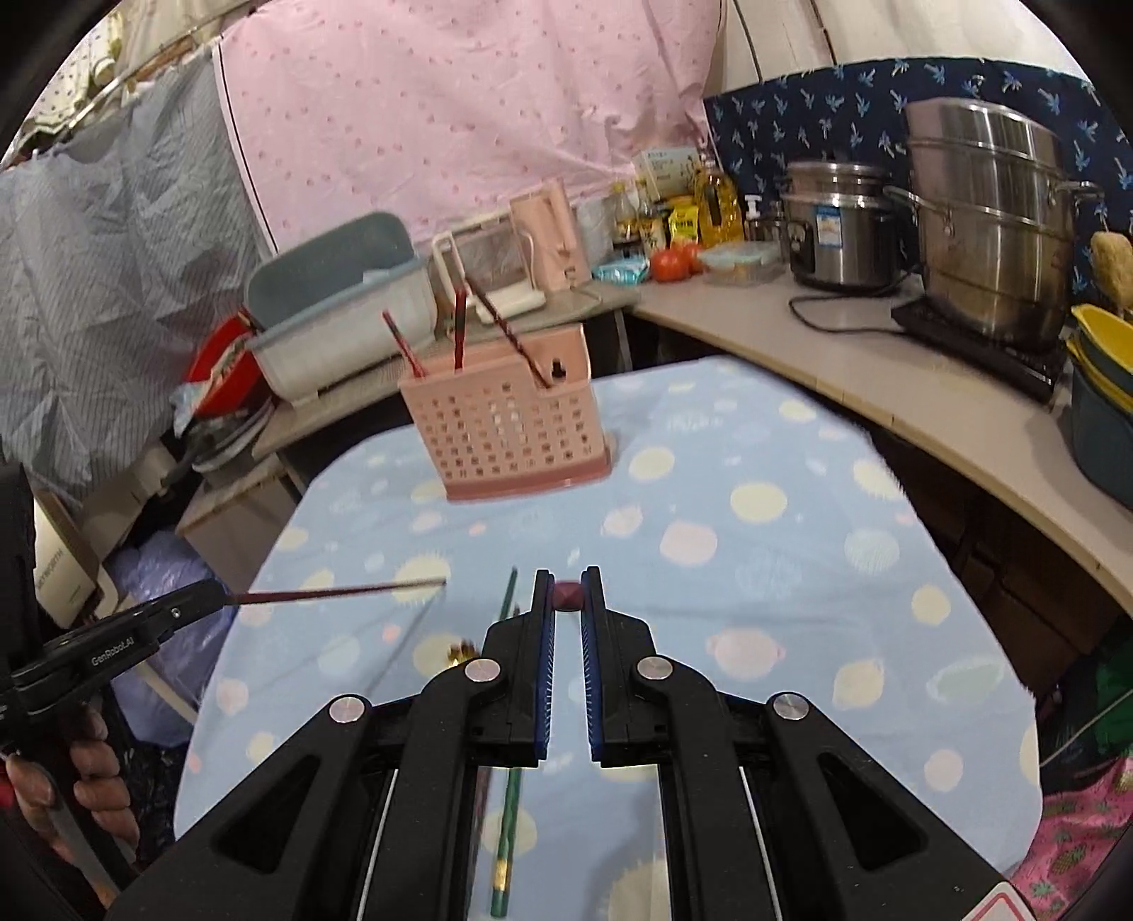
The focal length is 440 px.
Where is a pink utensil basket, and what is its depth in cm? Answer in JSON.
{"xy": [497, 433], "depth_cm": 42.7}
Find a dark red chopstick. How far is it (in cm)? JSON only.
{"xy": [529, 365], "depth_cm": 38.5}
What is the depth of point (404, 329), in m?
0.787
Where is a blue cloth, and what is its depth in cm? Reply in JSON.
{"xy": [749, 523], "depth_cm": 35.1}
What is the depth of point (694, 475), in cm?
41.9
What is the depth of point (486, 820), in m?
0.200
